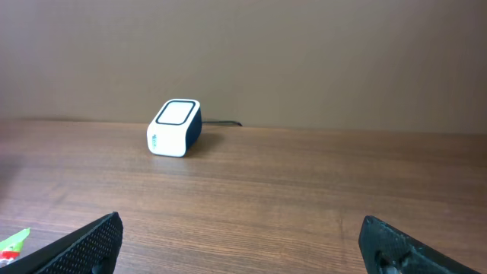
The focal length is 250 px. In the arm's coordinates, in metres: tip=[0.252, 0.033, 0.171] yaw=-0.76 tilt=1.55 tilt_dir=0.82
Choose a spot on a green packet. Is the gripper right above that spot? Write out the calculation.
Green packet: pixel (12, 244)
Going straight down, the gripper lands: below the picture
Error right in the picture ~ -0.269 m
Error up in the picture ~ 0.126 m
Picture right, in the arm's axes = (cos(yaw), sin(yaw)) = (cos(-0.76), sin(-0.76)) = (0.725, -0.689)
Picture up, in the arm's axes = (-sin(yaw), cos(yaw)) = (0.689, 0.725)
Move = error right * picture right + error up * picture up = -0.269 * (0.725, -0.689) + 0.126 * (0.689, 0.725) = (-0.108, 0.277) m
New position = tip + move = (0.252, 0.033) + (-0.108, 0.277) = (0.144, 0.310) m
Distance to move = sqrt((-0.108)**2 + 0.277**2) = 0.297 m
Lined up (within 0.02 m)? 0.297 >= 0.02, so no
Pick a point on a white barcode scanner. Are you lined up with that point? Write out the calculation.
White barcode scanner: pixel (175, 126)
Going straight down, the gripper lands: below the picture
Error right in the picture ~ -0.142 m
Error up in the picture ~ 0.387 m
Picture right, in the arm's axes = (cos(yaw), sin(yaw)) = (cos(-0.76), sin(-0.76)) = (0.725, -0.689)
Picture up, in the arm's axes = (-sin(yaw), cos(yaw)) = (0.689, 0.725)
Move = error right * picture right + error up * picture up = -0.142 * (0.725, -0.689) + 0.387 * (0.689, 0.725) = (0.164, 0.378) m
New position = tip + move = (0.252, 0.033) + (0.164, 0.378) = (0.416, 0.411) m
Distance to move = sqrt(0.164**2 + 0.378**2) = 0.412 m
Lined up (within 0.02 m)? 0.412 >= 0.02, so no
